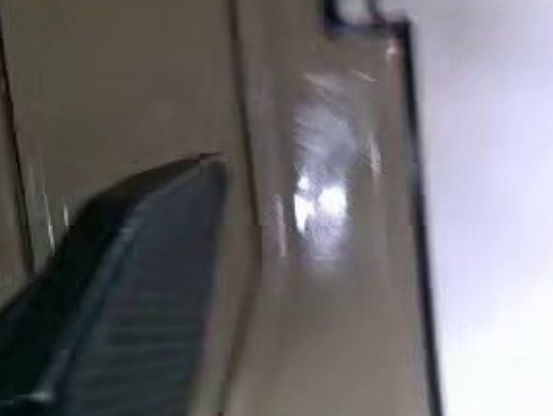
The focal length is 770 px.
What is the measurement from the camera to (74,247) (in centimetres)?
7.5

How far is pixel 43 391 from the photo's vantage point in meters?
0.06

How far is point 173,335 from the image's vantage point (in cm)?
8.3

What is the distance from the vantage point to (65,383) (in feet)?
0.21

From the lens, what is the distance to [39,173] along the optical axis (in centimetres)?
11.9

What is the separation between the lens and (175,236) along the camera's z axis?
8.5 cm

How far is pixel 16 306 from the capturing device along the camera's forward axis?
7.0cm

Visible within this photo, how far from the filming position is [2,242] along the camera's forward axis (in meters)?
0.12

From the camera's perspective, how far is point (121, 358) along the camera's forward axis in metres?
0.07
